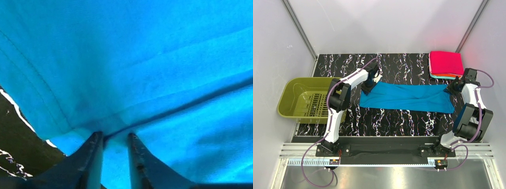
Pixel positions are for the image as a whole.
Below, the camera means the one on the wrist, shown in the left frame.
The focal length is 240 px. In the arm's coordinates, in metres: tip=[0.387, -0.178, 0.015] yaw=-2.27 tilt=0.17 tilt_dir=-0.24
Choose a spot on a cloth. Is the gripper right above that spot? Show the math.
Cloth: at (167, 47)
Where the gripper would land: (115, 137)
Offset right in the image: about 0.023 m
Offset up in the image: about 0.064 m
Image right, in the arm's axes = (cos(yaw), sin(yaw)) = (cos(-2.27), sin(-2.27)) = (-0.644, -0.765)
Image up, in the arm's axes = (-sin(yaw), cos(yaw)) = (0.765, -0.644)
Move = offset right * image right + offset up * image up = 0.023 * (-0.644, -0.765) + 0.064 * (0.765, -0.644) = (0.034, -0.059) m
Target = tip + move = (0.387, -0.178) + (0.034, -0.059) = (0.421, -0.237) m
Distance to move = sqrt(0.034^2 + (-0.059)^2) = 0.068 m
Lined up (within 0.02 m)? 0.068 >= 0.02, so no
